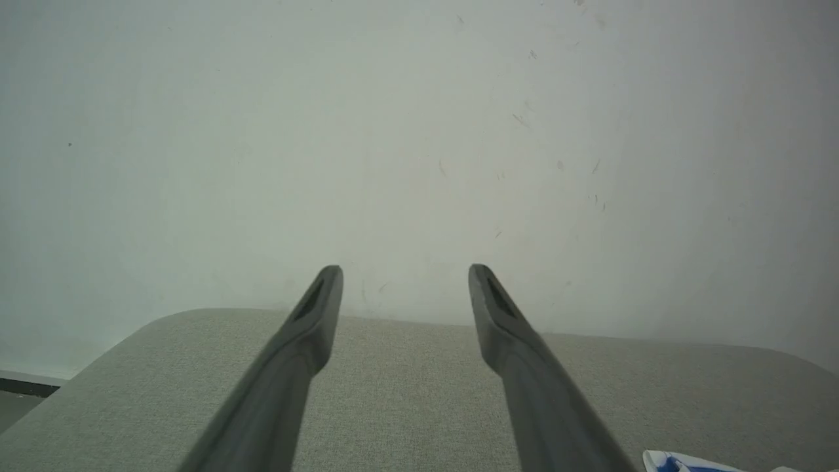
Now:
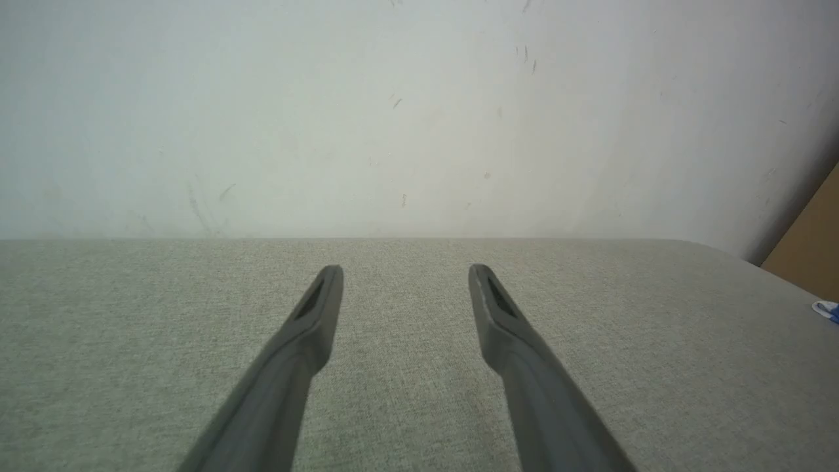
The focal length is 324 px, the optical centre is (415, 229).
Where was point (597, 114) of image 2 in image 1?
[667, 234]
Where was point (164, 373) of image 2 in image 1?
[388, 392]
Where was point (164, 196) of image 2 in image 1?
[349, 286]
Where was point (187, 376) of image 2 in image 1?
[398, 395]
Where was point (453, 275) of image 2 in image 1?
hidden
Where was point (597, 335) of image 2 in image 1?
[627, 414]
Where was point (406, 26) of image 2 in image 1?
[506, 186]
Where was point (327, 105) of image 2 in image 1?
[452, 234]
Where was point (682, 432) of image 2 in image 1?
out of view
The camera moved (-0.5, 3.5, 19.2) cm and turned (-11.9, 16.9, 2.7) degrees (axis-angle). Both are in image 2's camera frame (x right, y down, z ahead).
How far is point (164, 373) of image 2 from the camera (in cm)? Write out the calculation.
Same point in image 1: (388, 392)
Lens distortion: small
With the camera's turn undone = (388, 392) rotated by (11.9, -16.9, -2.7) degrees = (299, 325)
Shift in x = 299 - 164 = 135 px
Pixels from centre = 299 - 415 = -116 px
Depth = (focal length · move right - pixels from centre · move ahead) / shift = (324 · (-0.5) - (-116) · 19.2) / 135 = (-162 - (-2227.2)) / 135 = 2065.2 / 135 = 15.3 cm
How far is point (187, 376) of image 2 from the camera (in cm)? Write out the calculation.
Same point in image 1: (398, 395)
Lens distortion: small
With the camera's turn undone = (398, 395) rotated by (11.9, -16.9, -2.7) degrees = (309, 326)
Shift in x = 309 - 187 = 122 px
Pixels from centre = 309 - 415 = -106 px
Depth = (focal length · move right - pixels from centre · move ahead) / shift = (324 · (-0.5) - (-106) · 19.2) / 122 = (-162 - (-2035.2)) / 122 = 1873.2 / 122 = 15.4 cm
